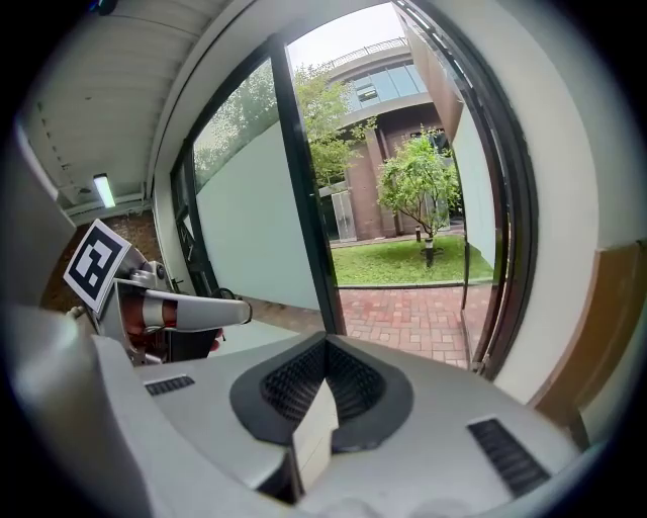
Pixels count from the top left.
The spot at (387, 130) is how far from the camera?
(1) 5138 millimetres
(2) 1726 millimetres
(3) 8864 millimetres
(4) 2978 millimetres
(1) 5138 millimetres
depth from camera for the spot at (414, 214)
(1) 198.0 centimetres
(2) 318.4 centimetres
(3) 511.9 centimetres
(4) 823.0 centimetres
(2) 318.4 centimetres
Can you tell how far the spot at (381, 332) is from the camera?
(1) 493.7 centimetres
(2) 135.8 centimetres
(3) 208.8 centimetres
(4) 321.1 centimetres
(2) 135.8 centimetres
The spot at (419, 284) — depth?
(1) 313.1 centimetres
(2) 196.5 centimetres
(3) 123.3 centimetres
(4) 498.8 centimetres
(2) 196.5 centimetres
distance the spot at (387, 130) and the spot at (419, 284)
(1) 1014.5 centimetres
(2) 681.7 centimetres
(2) 681.7 centimetres
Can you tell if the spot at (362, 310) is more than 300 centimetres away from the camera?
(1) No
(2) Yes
(1) No
